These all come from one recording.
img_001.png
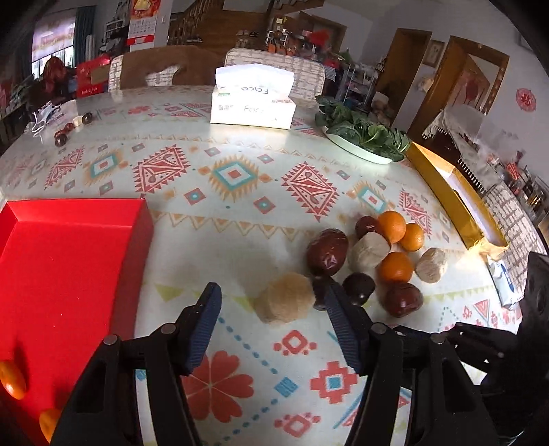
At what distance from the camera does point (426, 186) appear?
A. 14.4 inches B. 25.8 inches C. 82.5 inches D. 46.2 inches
A.
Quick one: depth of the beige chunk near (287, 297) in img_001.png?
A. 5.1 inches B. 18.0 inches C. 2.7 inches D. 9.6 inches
A.
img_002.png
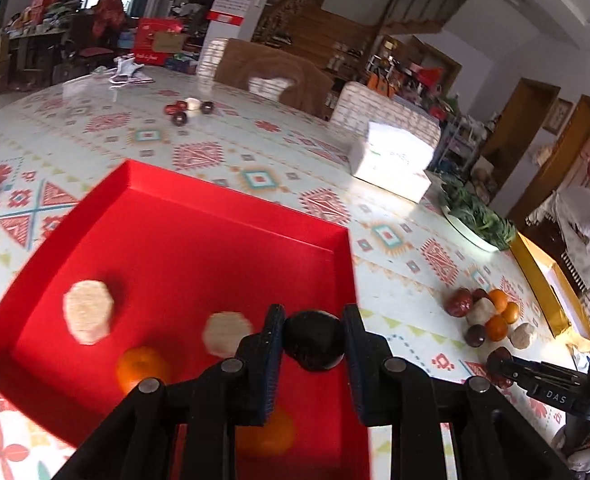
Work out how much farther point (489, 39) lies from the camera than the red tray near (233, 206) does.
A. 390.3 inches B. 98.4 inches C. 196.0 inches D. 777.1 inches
B.
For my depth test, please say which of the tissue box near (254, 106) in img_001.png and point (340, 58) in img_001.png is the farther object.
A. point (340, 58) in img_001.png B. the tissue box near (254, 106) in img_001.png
A.
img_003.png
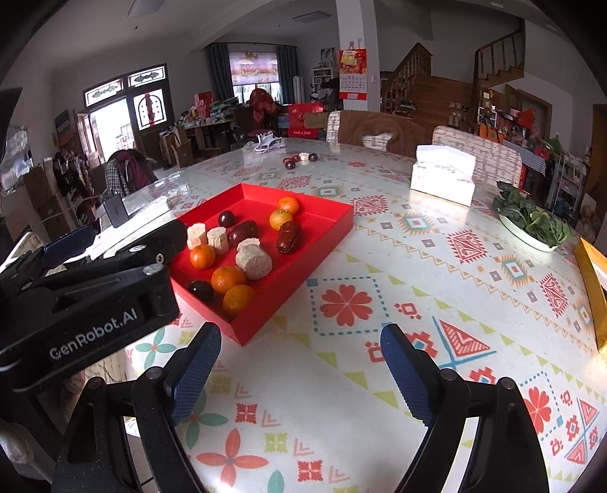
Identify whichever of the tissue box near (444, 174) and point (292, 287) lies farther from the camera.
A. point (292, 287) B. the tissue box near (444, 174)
B.
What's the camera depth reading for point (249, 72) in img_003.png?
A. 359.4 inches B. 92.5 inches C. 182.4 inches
C.
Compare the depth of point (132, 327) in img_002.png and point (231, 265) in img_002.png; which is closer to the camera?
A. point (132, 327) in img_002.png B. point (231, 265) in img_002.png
A.
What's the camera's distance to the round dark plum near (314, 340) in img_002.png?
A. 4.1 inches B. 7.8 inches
A.
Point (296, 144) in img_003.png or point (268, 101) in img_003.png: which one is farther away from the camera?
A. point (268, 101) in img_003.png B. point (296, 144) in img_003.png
A.
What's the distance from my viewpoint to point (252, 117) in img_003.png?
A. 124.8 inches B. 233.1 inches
A.
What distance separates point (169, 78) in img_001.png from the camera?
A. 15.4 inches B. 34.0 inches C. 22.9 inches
C.
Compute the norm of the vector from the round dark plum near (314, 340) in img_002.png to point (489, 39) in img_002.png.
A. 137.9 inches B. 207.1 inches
B.
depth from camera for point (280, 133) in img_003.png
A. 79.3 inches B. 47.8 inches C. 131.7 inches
C.
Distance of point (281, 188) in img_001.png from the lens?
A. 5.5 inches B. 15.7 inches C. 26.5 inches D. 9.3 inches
D.
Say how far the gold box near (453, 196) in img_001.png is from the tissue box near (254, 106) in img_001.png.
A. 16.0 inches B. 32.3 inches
A.
